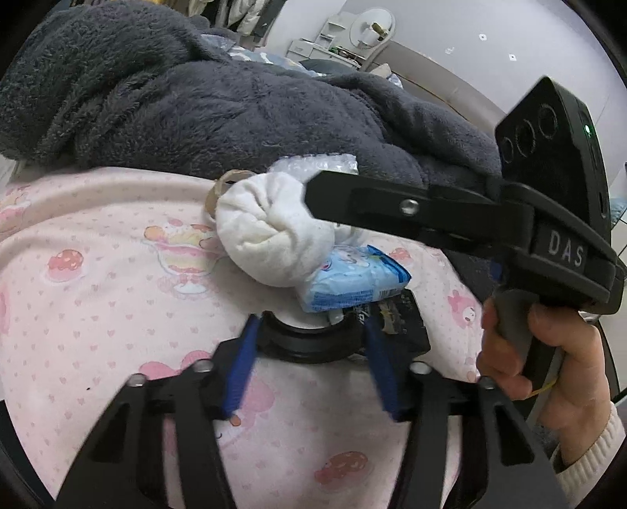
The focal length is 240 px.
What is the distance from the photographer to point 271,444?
82mm

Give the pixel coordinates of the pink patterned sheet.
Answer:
(98, 282)

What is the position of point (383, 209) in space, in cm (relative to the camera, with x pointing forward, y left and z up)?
(7.2, -2.2, 1.6)

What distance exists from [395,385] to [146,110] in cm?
21.6

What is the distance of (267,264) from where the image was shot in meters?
0.109

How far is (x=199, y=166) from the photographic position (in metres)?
0.162

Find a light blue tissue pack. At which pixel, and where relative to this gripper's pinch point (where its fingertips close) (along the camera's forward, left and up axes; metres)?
[353,284], offset (0.001, -0.023, 0.021)

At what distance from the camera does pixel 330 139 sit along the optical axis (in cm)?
20.2

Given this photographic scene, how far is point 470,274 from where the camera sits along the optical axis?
276 mm

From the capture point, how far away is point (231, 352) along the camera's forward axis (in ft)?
0.273

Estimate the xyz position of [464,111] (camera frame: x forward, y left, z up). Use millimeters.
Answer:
(1205, -1078, 1047)

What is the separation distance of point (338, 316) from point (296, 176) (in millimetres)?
100

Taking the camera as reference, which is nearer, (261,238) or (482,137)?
(261,238)

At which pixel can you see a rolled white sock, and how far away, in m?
(270, 231), 0.108 m

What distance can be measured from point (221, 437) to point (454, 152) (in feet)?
1.259

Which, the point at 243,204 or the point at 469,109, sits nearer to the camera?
the point at 243,204

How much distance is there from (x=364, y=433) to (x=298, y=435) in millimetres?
38

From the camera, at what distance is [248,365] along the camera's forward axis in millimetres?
85

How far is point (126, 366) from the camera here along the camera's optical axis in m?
0.074

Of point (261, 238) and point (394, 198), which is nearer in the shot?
point (394, 198)

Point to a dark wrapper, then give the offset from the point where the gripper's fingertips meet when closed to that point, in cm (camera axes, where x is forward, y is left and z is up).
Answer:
(396,313), offset (1.7, -5.5, 0.0)
